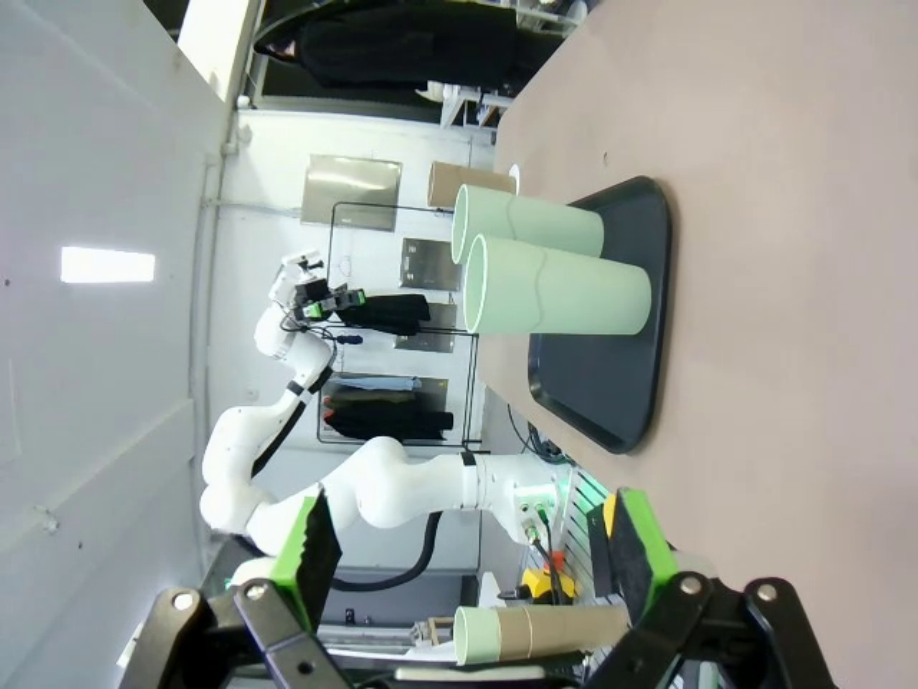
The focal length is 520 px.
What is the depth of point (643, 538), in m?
0.109
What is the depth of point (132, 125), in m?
2.352
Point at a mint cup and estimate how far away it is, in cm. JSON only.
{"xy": [524, 287], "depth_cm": 41.6}
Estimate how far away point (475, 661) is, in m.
0.625
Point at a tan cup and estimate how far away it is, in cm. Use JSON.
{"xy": [438, 200], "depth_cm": 92.4}
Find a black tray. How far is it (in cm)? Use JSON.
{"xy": [594, 381], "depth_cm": 56.0}
